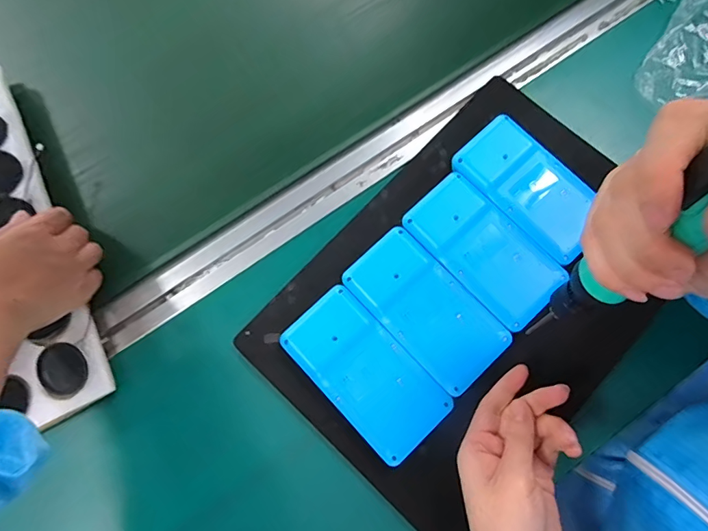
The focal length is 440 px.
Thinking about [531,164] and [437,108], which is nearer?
[531,164]

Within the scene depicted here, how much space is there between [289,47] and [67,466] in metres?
0.759

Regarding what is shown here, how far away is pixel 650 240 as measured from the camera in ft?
0.501

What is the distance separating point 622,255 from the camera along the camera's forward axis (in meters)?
0.169

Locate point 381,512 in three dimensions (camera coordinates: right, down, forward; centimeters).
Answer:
(2.4, 19.7, 34.0)

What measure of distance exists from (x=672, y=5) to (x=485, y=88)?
0.728 feet

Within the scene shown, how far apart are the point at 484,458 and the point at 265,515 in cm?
19.8

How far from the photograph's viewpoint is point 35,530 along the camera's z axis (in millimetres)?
363

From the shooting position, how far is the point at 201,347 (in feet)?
1.307

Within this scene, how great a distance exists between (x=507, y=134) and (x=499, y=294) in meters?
0.145

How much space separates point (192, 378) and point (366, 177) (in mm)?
237

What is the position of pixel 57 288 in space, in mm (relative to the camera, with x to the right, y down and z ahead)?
(-227, 19, 374)

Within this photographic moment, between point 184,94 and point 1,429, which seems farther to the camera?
point 184,94

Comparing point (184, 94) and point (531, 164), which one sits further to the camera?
point (184, 94)

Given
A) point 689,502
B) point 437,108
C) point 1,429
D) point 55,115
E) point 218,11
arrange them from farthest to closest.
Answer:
point 218,11
point 55,115
point 437,108
point 1,429
point 689,502

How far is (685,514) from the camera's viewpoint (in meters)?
0.222

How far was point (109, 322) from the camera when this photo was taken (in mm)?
427

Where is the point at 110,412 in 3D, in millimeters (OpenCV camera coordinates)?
(-200, 124, 391)

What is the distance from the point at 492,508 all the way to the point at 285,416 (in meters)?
0.185

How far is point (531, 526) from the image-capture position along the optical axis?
0.249 m

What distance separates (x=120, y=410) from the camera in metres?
0.391

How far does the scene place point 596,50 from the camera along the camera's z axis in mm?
411

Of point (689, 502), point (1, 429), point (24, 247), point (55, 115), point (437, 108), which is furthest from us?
point (55, 115)
